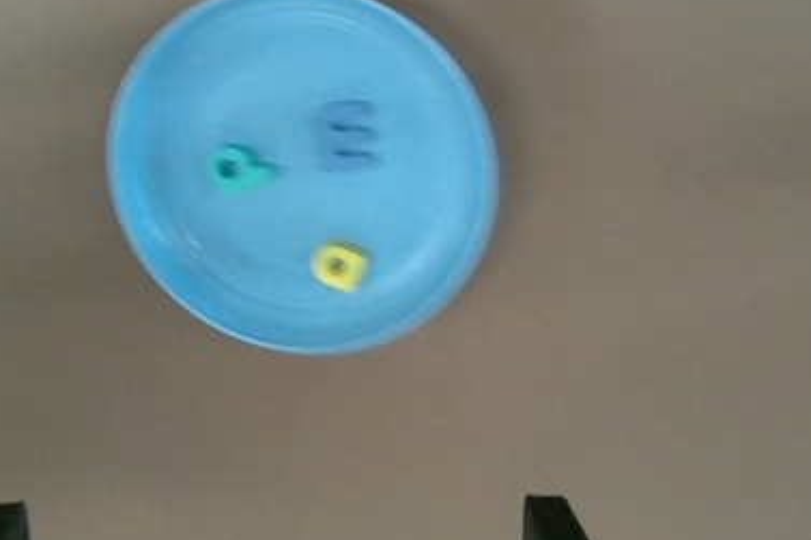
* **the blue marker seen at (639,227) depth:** Can't see any blue marker
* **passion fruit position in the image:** No passion fruit visible
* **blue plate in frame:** True
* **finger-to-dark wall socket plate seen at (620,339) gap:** Can't see any dark wall socket plate
